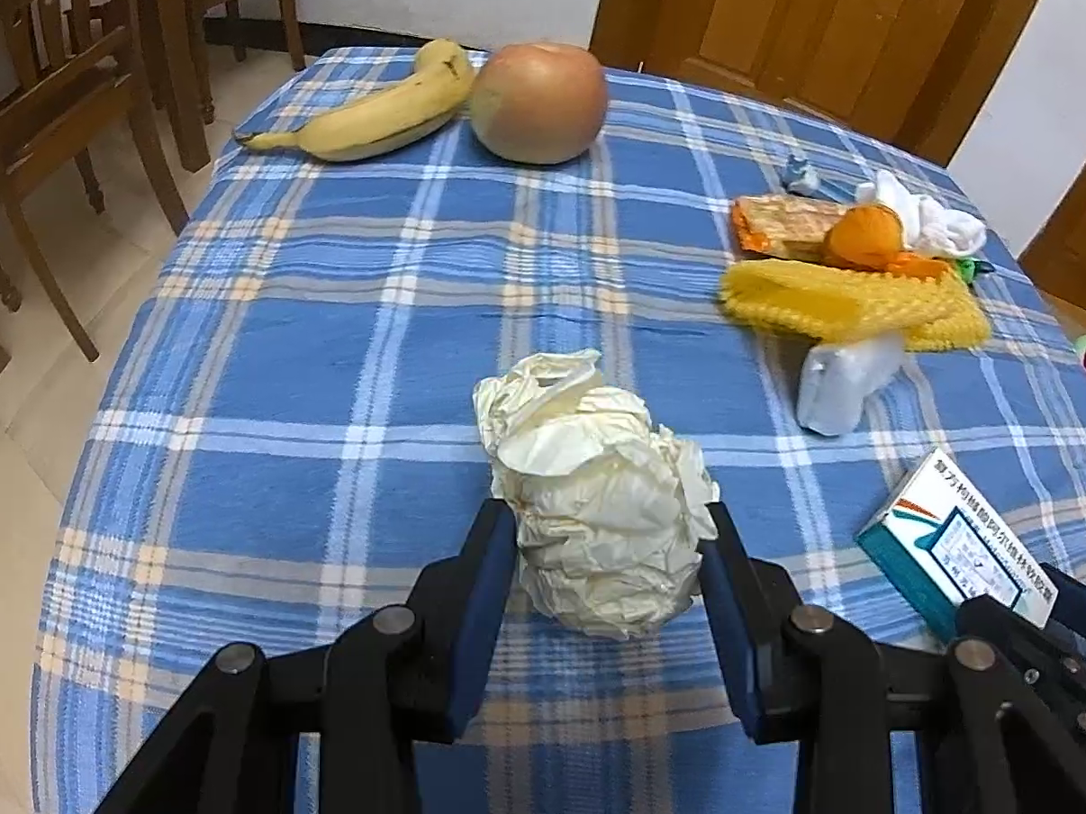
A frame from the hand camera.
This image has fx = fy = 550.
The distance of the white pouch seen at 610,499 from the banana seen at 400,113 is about 22.8 cm.
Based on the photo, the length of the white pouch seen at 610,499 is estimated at 6.6 cm.
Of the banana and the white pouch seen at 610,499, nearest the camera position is the white pouch.
